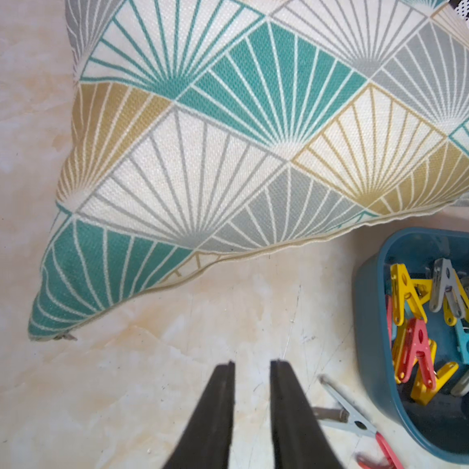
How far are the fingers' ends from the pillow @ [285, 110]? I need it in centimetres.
13.4 cm
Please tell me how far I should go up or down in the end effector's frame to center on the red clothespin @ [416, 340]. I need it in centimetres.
12.0 cm down
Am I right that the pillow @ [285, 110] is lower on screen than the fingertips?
no
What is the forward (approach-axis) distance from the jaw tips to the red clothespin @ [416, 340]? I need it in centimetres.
11.8 cm
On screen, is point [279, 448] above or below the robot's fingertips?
below
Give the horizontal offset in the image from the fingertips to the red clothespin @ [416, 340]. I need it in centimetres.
15.5 cm right
